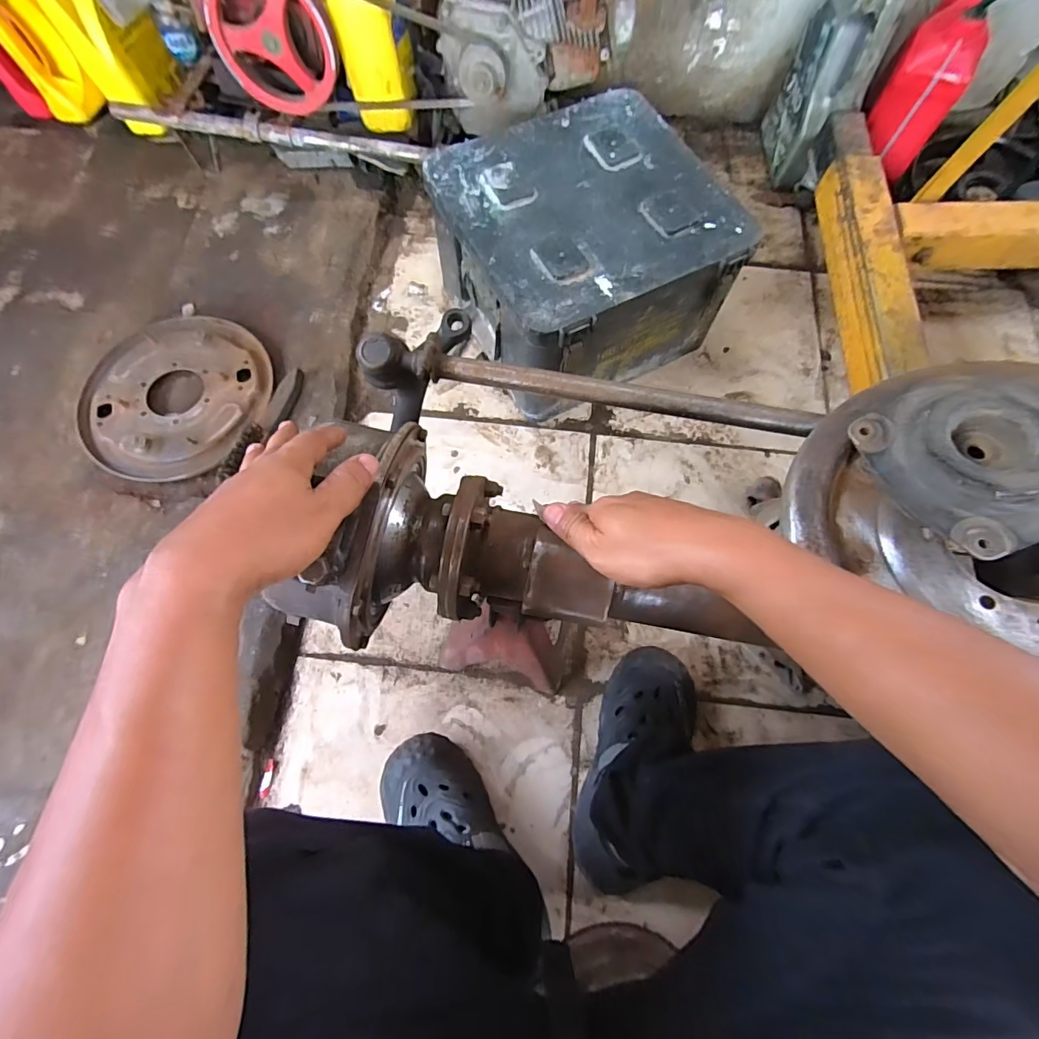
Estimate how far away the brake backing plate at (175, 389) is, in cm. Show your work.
Endpoints: (79, 399), (270, 399)
Real size: about 31.9 cm
Size in the image = 270 - 79 = 191 px
Focal length: about 480 px
Depth = focal length * real size / size in the image = 480 * 31.9 / 191 = 80.2 cm
